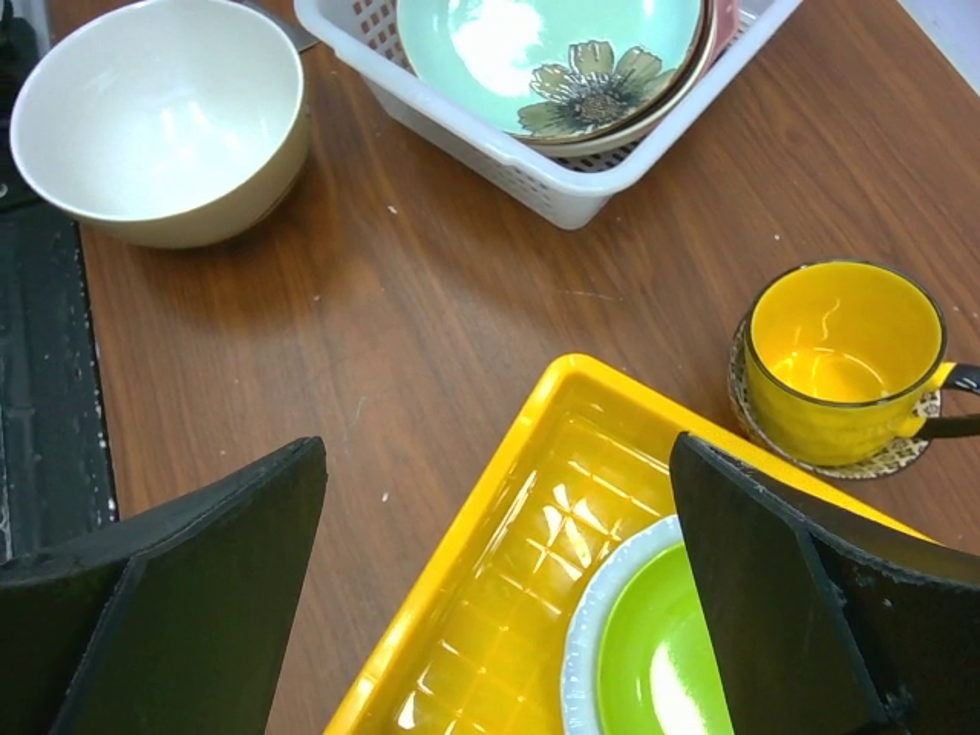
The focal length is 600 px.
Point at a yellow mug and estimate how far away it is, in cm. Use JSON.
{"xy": [846, 336], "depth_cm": 33.3}
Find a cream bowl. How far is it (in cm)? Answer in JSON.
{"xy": [161, 123], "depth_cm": 43.2}
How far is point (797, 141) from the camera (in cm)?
46.4
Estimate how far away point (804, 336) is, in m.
0.344
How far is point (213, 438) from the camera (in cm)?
38.8
